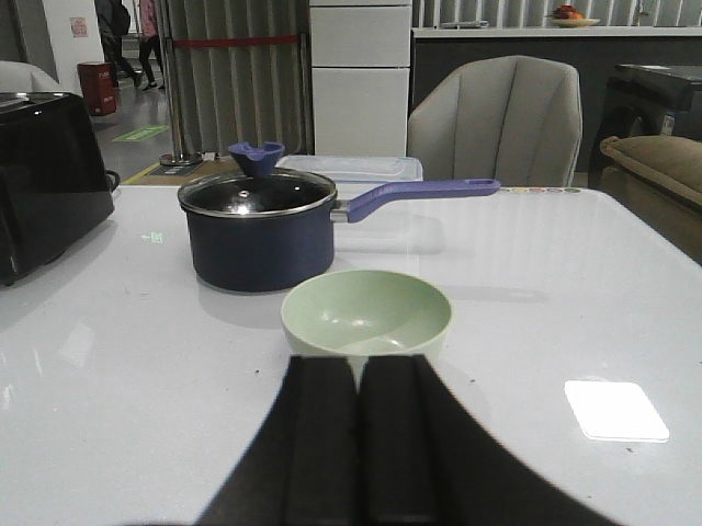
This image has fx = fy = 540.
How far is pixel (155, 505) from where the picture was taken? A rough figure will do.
Approximately 13 inches.

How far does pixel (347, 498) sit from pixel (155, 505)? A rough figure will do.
Approximately 12 inches.

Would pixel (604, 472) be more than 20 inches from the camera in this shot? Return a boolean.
False

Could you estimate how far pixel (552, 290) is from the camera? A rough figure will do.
Approximately 22 inches.

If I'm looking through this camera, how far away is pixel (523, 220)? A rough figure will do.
Approximately 30 inches.

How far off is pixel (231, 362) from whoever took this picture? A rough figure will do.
Approximately 18 inches.

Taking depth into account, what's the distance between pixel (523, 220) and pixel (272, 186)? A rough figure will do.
Approximately 14 inches.

